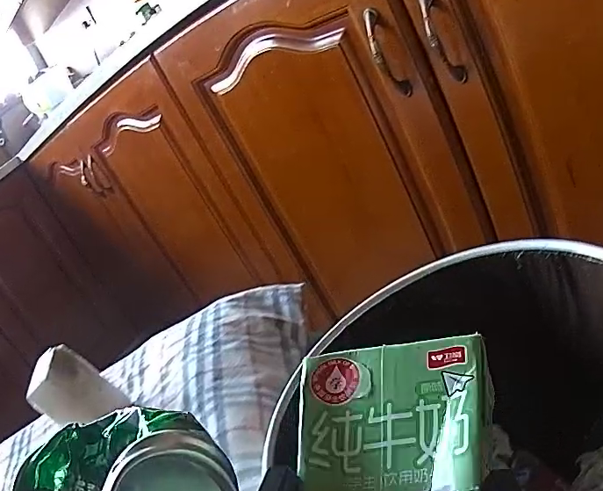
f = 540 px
In the comparison between the spot at pixel (556, 253) and the spot at pixel (450, 465), the closer to the camera is the spot at pixel (450, 465).
The camera depth at the spot at pixel (581, 364) is 281 mm.
As far as I can tell, the spot at pixel (164, 215) is 1152 mm from the camera.
The distance between the lens and the spot at pixel (23, 164) is 1504 mm.
Looking through the camera, the spot at pixel (183, 227) is about 1133 mm away.
The spot at pixel (287, 219) is at a depth of 909 mm.
